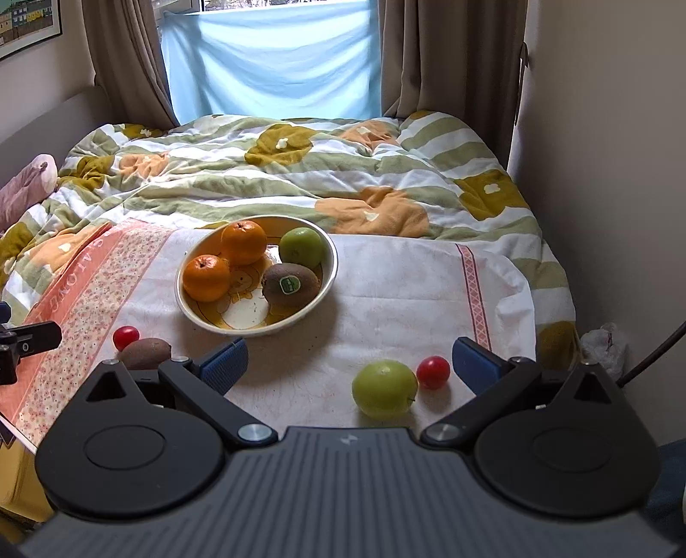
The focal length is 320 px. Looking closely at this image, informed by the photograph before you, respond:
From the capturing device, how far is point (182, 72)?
1.340 metres

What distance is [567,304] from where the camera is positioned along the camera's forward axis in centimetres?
53.2

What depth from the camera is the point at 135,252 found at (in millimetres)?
439

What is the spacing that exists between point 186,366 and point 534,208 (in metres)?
1.293

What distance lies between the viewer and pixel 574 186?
80.2cm

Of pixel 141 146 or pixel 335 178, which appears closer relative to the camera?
pixel 335 178

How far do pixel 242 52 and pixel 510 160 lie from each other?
1400mm

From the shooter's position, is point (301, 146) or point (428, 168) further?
point (301, 146)

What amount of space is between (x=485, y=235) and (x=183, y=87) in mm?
1671

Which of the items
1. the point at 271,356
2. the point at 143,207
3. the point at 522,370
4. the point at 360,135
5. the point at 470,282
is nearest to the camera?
the point at 522,370

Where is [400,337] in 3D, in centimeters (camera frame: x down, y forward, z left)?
(7.8, 33.1, -5.7)

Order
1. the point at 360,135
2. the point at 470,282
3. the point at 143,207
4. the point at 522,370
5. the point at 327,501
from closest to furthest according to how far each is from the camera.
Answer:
the point at 327,501, the point at 522,370, the point at 470,282, the point at 143,207, the point at 360,135

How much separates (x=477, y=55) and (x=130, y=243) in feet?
4.459

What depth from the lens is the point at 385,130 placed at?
1.179m

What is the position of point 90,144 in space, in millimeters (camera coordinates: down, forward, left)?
(-550, 1040, 1182)

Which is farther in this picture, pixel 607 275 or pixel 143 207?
pixel 143 207

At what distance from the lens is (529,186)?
1.115 meters

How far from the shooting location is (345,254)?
428mm

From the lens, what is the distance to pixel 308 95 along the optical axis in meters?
1.428

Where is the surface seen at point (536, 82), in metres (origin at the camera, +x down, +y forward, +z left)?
(-0.717, 0.951, -0.749)

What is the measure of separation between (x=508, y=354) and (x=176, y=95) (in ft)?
6.239

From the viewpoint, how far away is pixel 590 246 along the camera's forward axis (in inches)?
28.75

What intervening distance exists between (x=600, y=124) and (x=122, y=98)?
2093 mm
